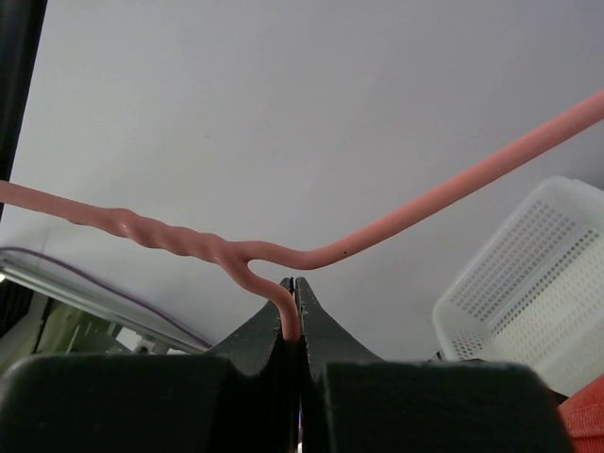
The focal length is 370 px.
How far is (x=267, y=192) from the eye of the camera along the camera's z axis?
661mm

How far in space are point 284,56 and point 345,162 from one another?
0.195m

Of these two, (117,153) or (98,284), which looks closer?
(117,153)

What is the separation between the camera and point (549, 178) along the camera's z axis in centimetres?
61.9

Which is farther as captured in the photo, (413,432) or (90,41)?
(90,41)

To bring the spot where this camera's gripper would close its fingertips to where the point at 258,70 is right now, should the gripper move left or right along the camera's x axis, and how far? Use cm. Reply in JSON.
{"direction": "left", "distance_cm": 6.4}

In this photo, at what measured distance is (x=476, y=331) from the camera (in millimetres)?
718

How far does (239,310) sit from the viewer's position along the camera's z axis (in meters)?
0.791

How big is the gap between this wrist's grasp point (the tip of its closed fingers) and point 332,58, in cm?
49.6

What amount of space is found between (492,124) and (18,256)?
3.026 ft

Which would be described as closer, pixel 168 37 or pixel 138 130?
pixel 168 37

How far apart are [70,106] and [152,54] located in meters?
0.168

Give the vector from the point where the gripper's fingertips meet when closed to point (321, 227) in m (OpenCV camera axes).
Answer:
(0.040, -0.024, 0.543)

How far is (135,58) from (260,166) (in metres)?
0.250

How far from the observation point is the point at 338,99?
1.915ft

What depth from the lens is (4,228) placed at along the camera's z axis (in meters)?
0.710

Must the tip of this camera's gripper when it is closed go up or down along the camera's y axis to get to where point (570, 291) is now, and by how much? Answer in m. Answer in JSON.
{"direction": "down", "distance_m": 0.081}

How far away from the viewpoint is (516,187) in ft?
2.121

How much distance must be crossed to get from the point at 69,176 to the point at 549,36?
80.8 cm

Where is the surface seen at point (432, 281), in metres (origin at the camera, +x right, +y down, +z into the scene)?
(0.264, 0.105, 0.744)

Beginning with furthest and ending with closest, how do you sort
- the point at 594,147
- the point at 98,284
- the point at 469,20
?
the point at 98,284
the point at 594,147
the point at 469,20

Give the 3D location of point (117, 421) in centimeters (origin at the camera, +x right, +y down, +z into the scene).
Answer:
(-1.5, 1.6, 3.0)

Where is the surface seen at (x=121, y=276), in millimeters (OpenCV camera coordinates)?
(-372, 97, 757)

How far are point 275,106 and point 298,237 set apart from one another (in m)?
0.242

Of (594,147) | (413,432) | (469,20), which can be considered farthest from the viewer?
(594,147)

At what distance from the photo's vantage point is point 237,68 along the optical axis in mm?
565

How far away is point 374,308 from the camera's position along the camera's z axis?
779 mm
